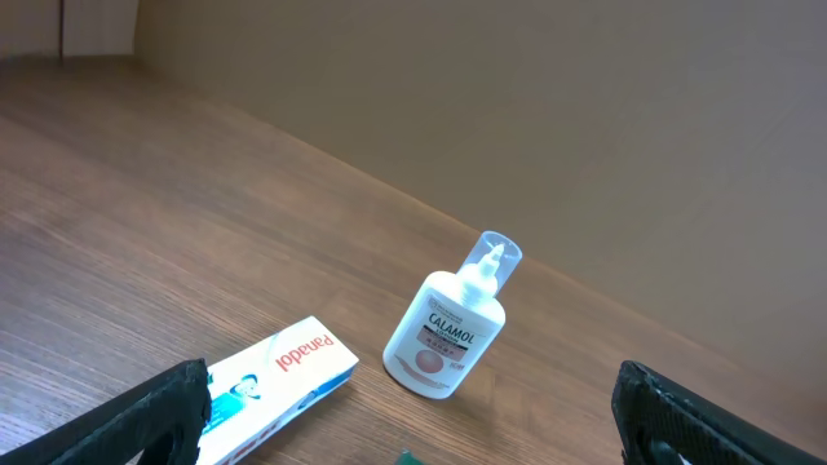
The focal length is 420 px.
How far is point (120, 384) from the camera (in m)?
0.236
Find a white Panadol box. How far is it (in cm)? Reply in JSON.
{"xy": [278, 382], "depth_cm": 24.5}
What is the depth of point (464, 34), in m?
0.524
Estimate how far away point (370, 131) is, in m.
0.605
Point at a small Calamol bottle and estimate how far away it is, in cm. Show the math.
Position in the image: (452, 328)
Endpoints: (419, 291), (495, 335)
Span in pixels = sqrt((495 - 419)^2 + (335 - 291)^2) = 88 px
Physical span: about 6.1 cm
Depth = focal length * physical span / span in pixels = 420 * 6.1 / 88 = 29.1 cm
